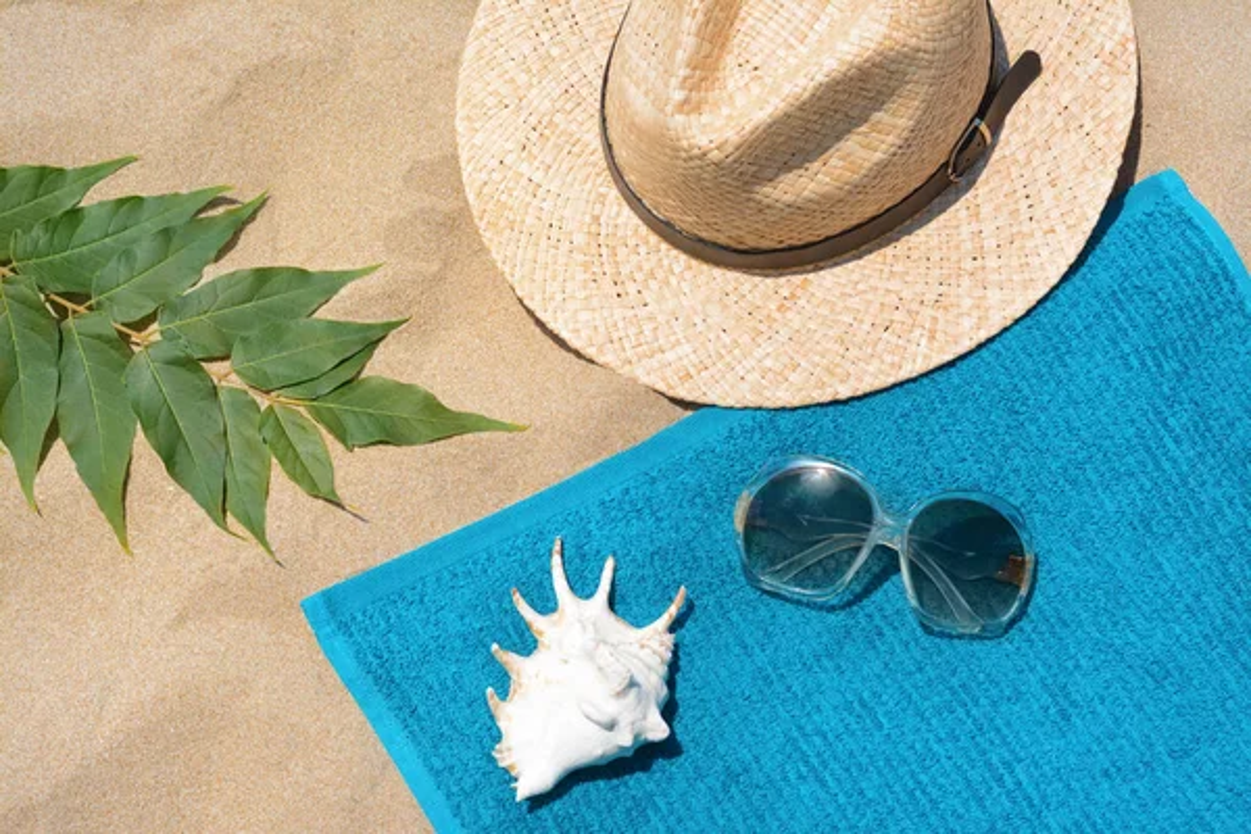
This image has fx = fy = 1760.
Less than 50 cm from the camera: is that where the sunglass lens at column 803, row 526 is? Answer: no
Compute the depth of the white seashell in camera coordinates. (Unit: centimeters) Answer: approximately 79.9 cm
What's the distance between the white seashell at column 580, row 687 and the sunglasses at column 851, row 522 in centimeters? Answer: approximately 15.0 cm
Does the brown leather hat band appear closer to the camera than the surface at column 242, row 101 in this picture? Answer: yes
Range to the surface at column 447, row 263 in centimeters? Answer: approximately 88.3 cm
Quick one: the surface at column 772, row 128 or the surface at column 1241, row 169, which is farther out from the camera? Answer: the surface at column 1241, row 169
